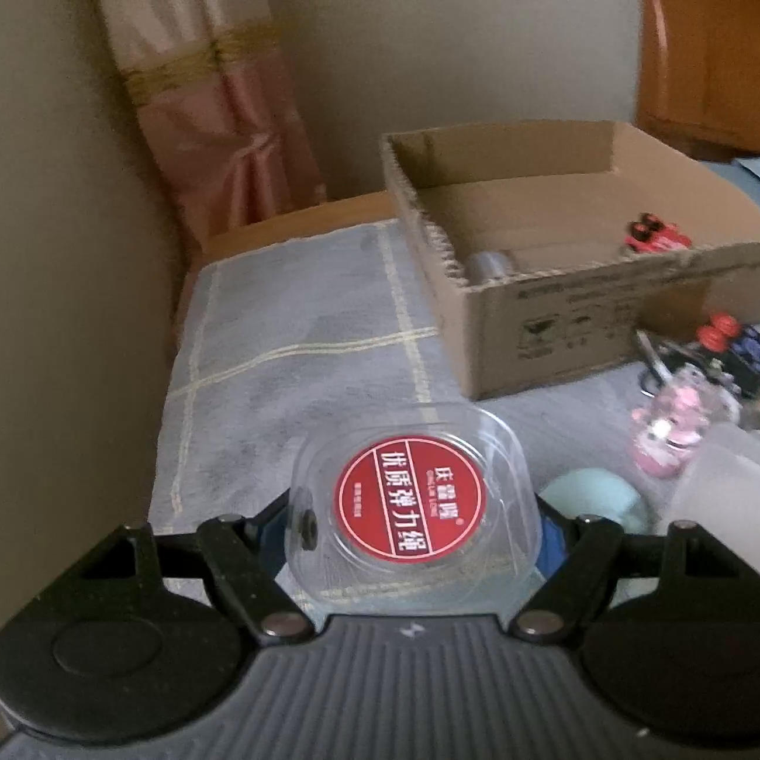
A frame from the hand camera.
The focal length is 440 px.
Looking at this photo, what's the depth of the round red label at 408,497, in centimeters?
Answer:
12.3 centimeters
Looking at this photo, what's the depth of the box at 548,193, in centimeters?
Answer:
35.7 centimeters
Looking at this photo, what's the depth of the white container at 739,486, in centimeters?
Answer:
14.1 centimeters
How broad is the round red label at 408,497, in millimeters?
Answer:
44 millimeters
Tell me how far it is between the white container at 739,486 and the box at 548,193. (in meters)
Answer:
0.310 meters
